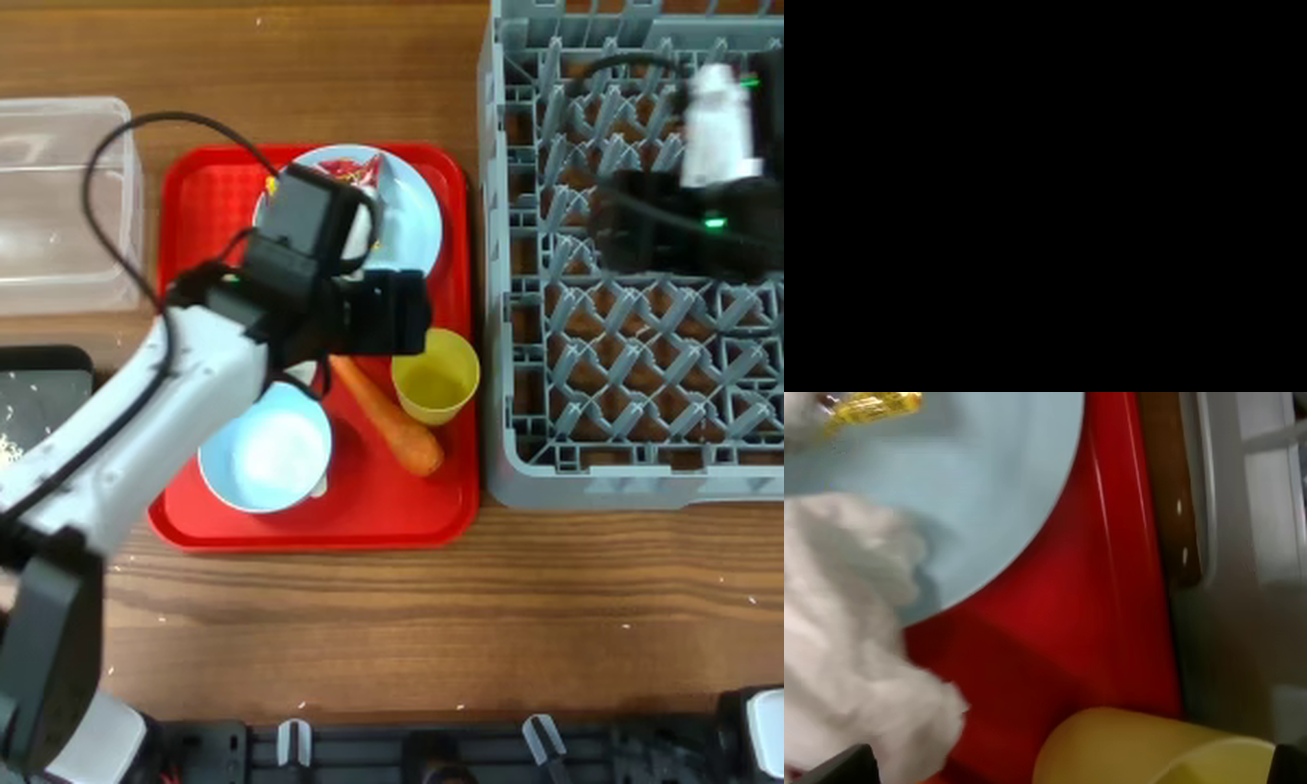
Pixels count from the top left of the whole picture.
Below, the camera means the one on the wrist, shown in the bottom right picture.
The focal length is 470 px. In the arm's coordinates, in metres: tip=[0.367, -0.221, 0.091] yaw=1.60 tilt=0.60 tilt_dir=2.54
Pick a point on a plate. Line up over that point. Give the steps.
Plate: at (1007, 476)
Going straight down, the gripper lands at: (986, 693)
Gap right in the picture ≈ 0.006 m
Gap up in the picture ≈ 0.085 m
Picture right, in the arm's axes = (cos(yaw), sin(yaw)) = (cos(1.60), sin(1.60)) = (-0.029, 1.000)
Picture up, in the arm's axes = (-sin(yaw), cos(yaw)) = (-1.000, -0.029)
Move = gap right * picture right + gap up * picture up = 0.006 * (-0.029, 1.000) + 0.085 * (-1.000, -0.029) = (-0.085, 0.004) m
Target = tip + move = (0.367, -0.221) + (-0.085, 0.004) = (0.282, -0.217) m
Length of the move = sqrt((-0.085)^2 + 0.004^2) = 0.085 m
Lined up before the move (within 0.02 m)? 0.085 >= 0.02, so no
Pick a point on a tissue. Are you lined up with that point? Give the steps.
Tissue: at (806, 661)
Going straight down, the gripper lands at: (986, 693)
Gap right in the picture ≈ -0.055 m
Gap up in the picture ≈ 0.019 m
Picture right, in the arm's axes = (cos(yaw), sin(yaw)) = (cos(1.60), sin(1.60)) = (-0.029, 1.000)
Picture up, in the arm's axes = (-sin(yaw), cos(yaw)) = (-1.000, -0.029)
Move = gap right * picture right + gap up * picture up = -0.055 * (-0.029, 1.000) + 0.019 * (-1.000, -0.029) = (-0.017, -0.056) m
Target = tip + move = (0.367, -0.221) + (-0.017, -0.056) = (0.350, -0.277) m
Length of the move = sqrt((-0.017)^2 + (-0.056)^2) = 0.059 m
Lined up (within 0.02 m)? 0.059 >= 0.02, so no
